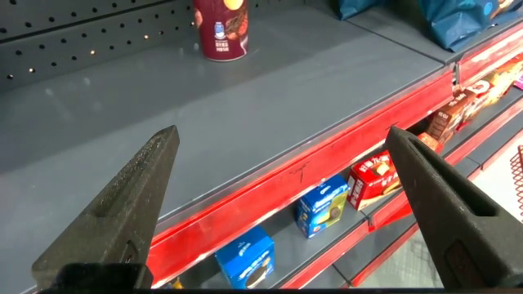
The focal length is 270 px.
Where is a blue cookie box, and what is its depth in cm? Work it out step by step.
Pixel: (243, 254)
Endpoints: (224, 274), (273, 243)
Size in the image = √((273 - 224)² + (274 - 243)²) = 58 px
Physical size ≈ 9.3 cm
Depth = focal length × physical size / size in the image = 270 × 9.3 / 58 = 43.3 cm
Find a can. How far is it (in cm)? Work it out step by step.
Pixel: (221, 15)
Endpoints: (198, 30), (247, 30)
Size in the image = 247 - 198 = 49 px
Physical size ≈ 5.7 cm
Depth = focal length × physical size / size in the image = 270 × 5.7 / 49 = 31.4 cm
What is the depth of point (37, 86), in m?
0.318
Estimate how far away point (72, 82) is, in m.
0.321
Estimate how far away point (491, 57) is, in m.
0.356
